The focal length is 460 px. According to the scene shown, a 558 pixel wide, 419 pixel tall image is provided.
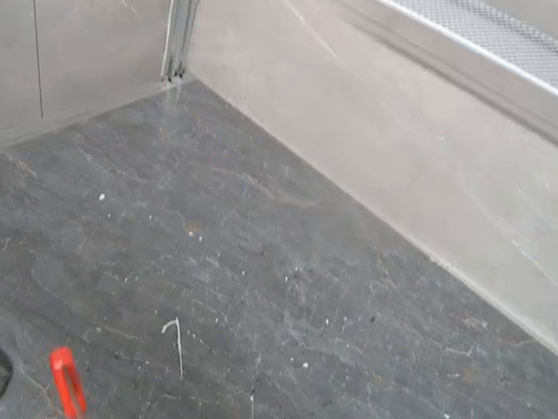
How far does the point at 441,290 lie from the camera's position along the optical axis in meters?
0.675

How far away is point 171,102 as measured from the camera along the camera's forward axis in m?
0.800

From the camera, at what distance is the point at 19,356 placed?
1.381 ft

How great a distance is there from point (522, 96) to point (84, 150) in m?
0.587

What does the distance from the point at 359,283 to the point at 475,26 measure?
0.317 m

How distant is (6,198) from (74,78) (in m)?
0.279

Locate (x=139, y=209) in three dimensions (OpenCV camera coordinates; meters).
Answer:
(-0.192, 0.002, 0.601)

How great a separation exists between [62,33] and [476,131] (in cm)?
62.0

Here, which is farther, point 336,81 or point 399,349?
point 336,81

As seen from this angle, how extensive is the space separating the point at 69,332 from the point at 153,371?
0.097 meters

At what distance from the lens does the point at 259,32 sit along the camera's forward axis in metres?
0.792

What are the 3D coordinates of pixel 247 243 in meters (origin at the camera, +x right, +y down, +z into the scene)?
(-0.048, 0.045, 0.621)

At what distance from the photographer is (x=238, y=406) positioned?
46.0 cm

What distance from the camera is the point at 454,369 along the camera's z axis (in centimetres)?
58.3

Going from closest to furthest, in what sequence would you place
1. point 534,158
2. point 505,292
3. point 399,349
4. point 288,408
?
point 288,408
point 399,349
point 534,158
point 505,292

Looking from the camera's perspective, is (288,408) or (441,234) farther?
(441,234)

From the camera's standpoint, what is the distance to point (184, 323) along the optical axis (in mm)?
505

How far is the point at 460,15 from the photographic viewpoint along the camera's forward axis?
1.824 ft

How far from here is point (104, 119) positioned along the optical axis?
712 millimetres

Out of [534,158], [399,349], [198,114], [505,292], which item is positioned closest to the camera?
[399,349]

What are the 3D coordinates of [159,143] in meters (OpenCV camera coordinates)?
(-0.194, -0.096, 0.710)

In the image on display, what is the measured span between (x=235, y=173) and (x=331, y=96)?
0.640 feet

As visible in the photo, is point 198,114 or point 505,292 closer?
point 505,292
